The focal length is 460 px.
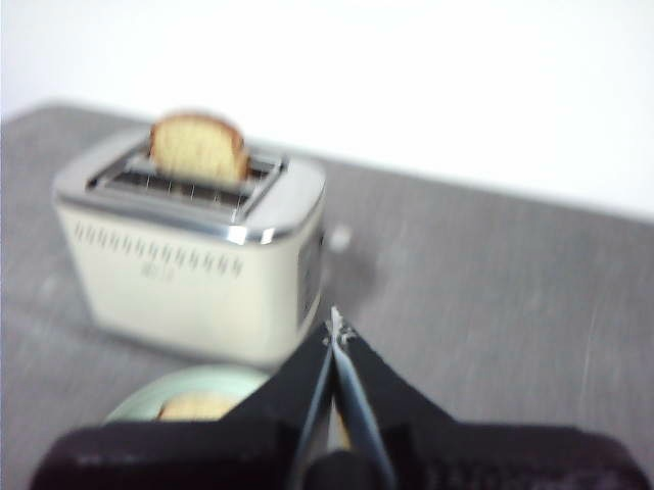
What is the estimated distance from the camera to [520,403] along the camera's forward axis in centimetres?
47.4

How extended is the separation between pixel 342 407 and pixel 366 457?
0.080 feet

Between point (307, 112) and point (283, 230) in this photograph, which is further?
point (307, 112)

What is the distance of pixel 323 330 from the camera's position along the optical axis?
12.2 cm

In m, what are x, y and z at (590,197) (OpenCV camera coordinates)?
(0.433, -0.078, 0.787)

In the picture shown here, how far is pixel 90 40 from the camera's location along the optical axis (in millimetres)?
918

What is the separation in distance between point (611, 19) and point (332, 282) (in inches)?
20.87

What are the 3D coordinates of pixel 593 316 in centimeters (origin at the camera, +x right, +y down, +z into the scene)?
(32.2, 9.2, 57.9)

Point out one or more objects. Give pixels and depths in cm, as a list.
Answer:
- toaster (194, 255): 40.1 cm
- plate (143, 402): 43.1 cm

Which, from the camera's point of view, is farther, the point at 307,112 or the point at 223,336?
the point at 307,112

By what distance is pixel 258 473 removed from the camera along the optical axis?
0.176 feet

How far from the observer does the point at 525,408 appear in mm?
468

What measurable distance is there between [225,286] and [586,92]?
61.6 centimetres

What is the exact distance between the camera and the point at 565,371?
510 mm

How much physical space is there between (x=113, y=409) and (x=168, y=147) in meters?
0.26

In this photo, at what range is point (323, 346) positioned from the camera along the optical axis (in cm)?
11.1

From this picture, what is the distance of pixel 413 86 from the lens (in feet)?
2.54

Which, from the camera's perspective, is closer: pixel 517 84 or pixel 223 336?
pixel 223 336
